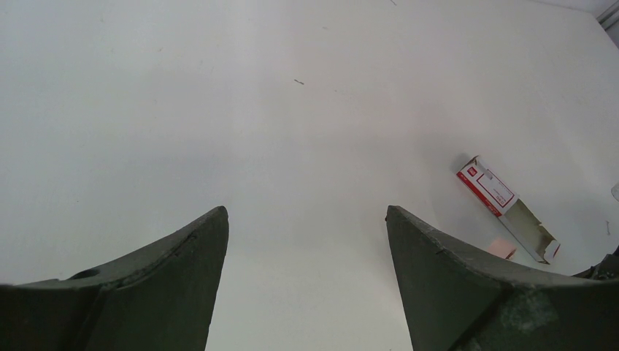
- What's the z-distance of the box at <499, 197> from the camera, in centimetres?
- 36 cm.
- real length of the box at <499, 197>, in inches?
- 6 in.
